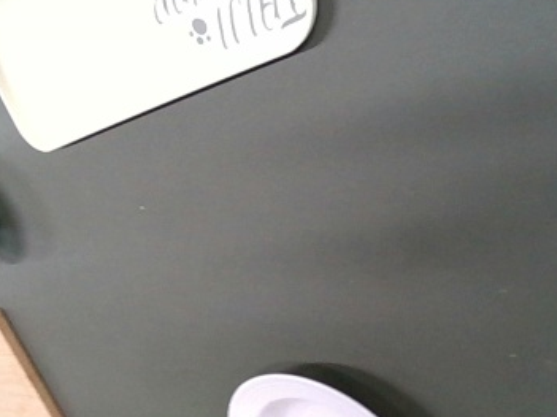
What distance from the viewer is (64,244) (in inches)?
27.61

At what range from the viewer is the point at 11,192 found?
2.350 ft

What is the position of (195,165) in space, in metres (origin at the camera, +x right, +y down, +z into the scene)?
(-0.070, -0.036, 0.527)

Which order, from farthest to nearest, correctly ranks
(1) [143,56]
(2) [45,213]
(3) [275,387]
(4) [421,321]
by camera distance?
1. (2) [45,213]
2. (3) [275,387]
3. (1) [143,56]
4. (4) [421,321]

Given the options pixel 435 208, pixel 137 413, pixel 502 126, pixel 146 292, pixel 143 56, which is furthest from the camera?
pixel 137 413

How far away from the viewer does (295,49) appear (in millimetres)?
426

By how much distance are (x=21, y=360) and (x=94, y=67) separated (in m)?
0.539

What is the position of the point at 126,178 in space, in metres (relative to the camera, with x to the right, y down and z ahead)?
(-0.144, -0.028, 0.586)

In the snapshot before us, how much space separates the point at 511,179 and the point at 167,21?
0.276m

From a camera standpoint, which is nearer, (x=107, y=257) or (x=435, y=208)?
(x=435, y=208)

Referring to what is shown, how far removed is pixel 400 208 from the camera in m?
0.430

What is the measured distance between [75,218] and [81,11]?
23.1 cm

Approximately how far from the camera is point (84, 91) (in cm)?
56.0

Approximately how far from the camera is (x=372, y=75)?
0.401 m

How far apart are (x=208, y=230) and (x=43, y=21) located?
23.4cm

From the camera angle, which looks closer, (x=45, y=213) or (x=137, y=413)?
(x=45, y=213)

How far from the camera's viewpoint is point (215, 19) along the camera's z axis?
1.472 ft

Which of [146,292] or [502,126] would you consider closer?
[502,126]

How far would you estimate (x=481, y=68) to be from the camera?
0.361m

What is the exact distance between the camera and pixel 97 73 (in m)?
0.541

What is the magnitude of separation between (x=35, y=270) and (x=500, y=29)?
24.42 inches

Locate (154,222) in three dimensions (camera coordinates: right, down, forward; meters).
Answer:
(-0.119, 0.014, 0.590)

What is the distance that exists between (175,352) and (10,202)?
0.269 m
